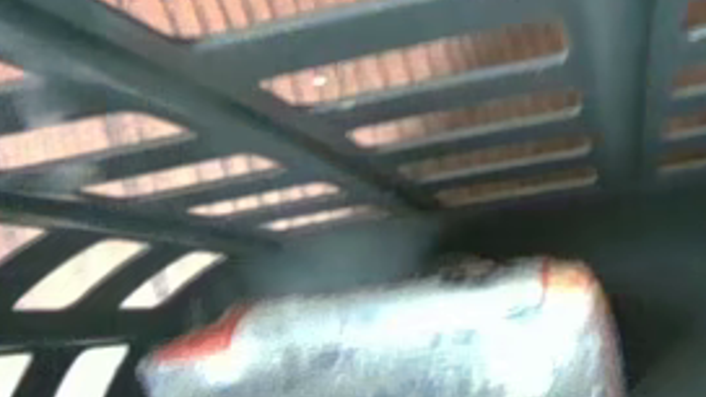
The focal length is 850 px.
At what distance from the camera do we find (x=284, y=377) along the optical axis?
0.097m

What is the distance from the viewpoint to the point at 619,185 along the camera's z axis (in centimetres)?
14.7

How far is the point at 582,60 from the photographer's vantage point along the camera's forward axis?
0.079m

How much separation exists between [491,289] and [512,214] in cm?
7.1

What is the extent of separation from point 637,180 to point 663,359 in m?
0.036

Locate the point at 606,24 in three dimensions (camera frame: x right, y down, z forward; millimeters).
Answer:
(22, -15, 70)

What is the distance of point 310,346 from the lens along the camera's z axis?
0.096 m

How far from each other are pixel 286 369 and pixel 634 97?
5.0 centimetres

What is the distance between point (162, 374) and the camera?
0.102m

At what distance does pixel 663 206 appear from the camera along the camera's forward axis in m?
0.154

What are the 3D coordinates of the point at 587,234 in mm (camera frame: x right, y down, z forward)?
(45, 7, 158)

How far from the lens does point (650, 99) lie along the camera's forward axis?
3.79 inches

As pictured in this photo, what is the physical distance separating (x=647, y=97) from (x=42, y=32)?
6.5 cm

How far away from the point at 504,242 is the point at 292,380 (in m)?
0.076

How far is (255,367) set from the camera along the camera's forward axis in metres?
0.098

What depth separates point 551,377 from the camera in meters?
0.088

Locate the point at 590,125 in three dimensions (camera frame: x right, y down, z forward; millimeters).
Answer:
(31, -9, 106)
